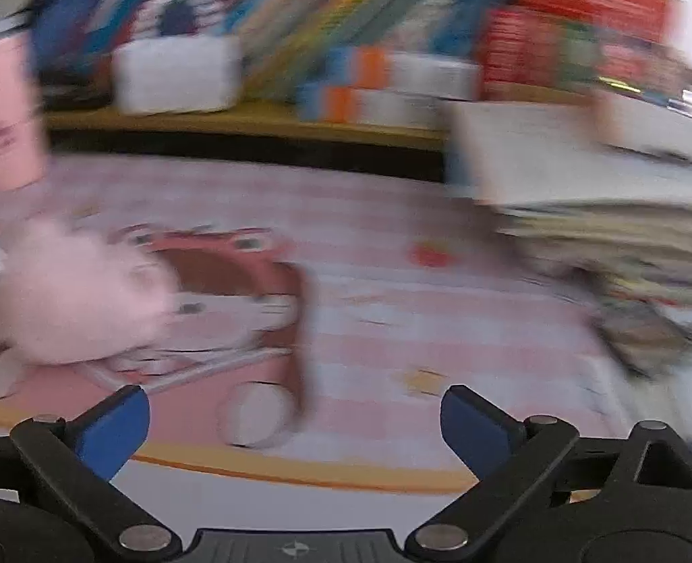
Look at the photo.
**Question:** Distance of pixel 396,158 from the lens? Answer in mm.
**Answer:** 537 millimetres

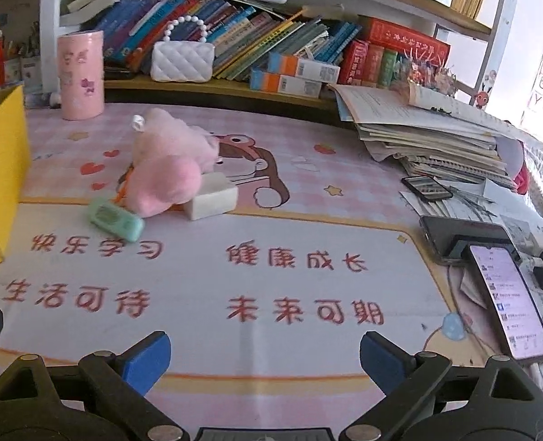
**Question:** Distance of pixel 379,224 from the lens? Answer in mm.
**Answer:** 394 millimetres

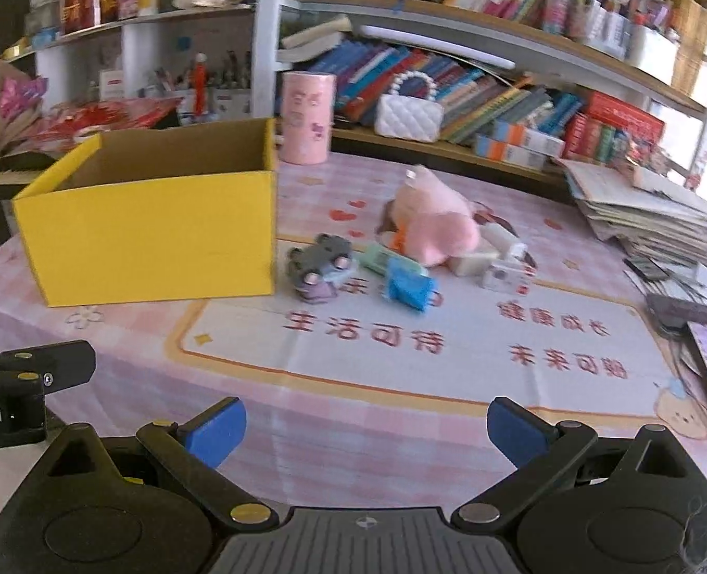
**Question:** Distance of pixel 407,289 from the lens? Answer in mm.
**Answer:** 345 millimetres

